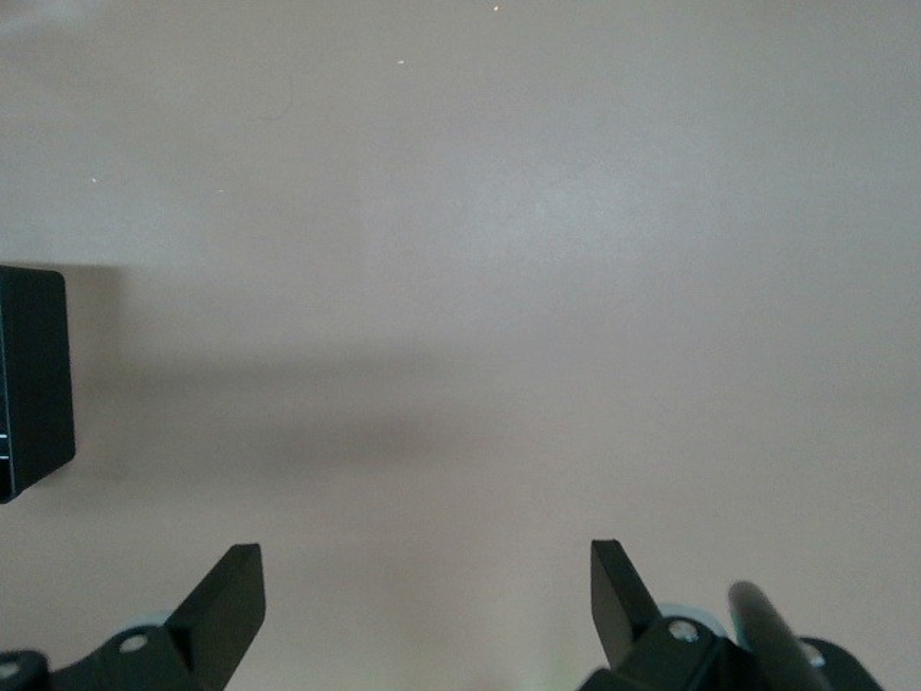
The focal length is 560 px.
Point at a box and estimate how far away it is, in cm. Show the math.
Position in the image: (29, 379)
Endpoints: (38, 269), (38, 481)
Size in pixels = 481 − 269 = 212 px
Physical size ≈ 22.5 cm
Distance from the camera = focal length × physical size / size in pixels = 560 × 22.5 / 212 = 59.4 cm
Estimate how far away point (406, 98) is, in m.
0.599
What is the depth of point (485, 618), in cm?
68.3
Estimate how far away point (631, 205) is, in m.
0.611
